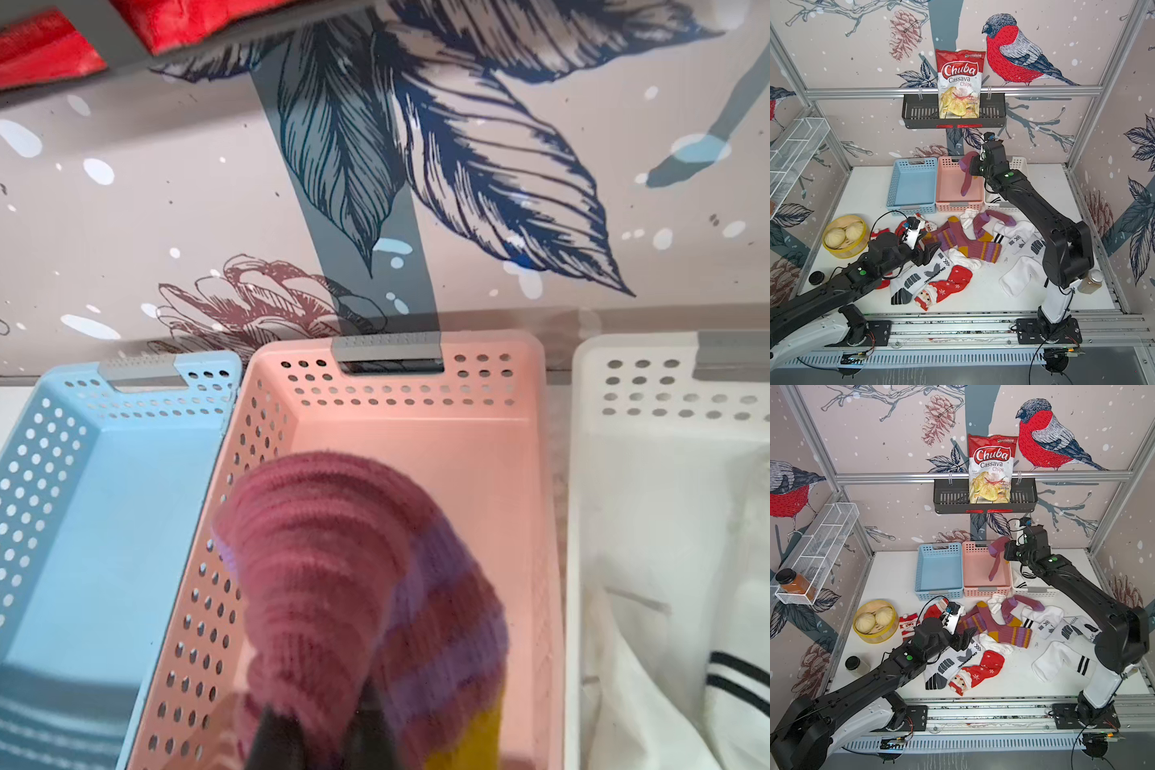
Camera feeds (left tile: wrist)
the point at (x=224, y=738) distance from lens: 342 mm
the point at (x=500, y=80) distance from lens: 321 mm
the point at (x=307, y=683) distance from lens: 82 mm
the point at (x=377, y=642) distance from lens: 96 mm
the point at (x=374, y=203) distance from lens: 391 mm
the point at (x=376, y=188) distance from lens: 382 mm
